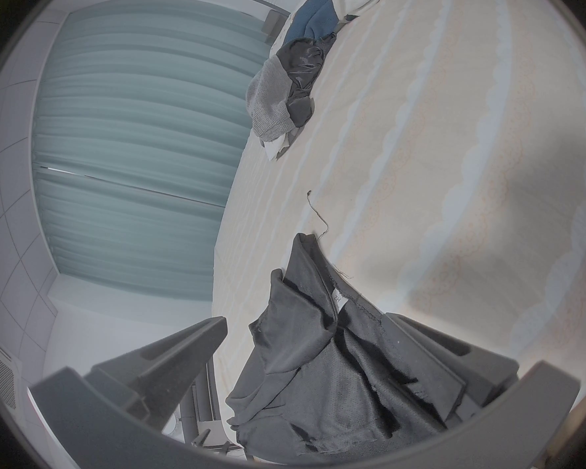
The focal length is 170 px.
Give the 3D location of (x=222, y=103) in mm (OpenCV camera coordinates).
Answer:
(-580, -1050, 1114)

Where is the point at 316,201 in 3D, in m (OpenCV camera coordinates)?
(0.031, -0.042, 0.216)

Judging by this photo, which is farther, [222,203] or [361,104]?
[222,203]

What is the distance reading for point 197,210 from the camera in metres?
1.578

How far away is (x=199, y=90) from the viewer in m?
0.992

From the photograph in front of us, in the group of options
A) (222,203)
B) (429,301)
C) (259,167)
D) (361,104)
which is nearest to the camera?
(429,301)

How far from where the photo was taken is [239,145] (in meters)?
1.348

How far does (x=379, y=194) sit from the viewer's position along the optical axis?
13.5 centimetres

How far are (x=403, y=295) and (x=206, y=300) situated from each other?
113.01 inches

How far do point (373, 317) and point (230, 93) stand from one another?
64.36 inches

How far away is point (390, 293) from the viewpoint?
0.369ft

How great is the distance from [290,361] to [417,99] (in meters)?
0.299

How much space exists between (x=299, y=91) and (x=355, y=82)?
0.542 ft

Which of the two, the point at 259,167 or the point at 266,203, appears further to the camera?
the point at 259,167

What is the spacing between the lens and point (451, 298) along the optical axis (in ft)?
0.243

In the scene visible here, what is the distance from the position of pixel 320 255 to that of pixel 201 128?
1.550m

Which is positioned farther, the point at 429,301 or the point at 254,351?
the point at 254,351

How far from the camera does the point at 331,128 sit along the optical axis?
0.215 meters

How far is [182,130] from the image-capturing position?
1.131 meters

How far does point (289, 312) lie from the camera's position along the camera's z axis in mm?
213

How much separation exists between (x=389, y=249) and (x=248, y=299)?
35.6 centimetres

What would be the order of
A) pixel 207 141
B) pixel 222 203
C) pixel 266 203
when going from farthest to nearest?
pixel 222 203 > pixel 207 141 > pixel 266 203

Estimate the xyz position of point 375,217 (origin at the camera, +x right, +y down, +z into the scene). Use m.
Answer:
(0.071, -0.014, 0.136)
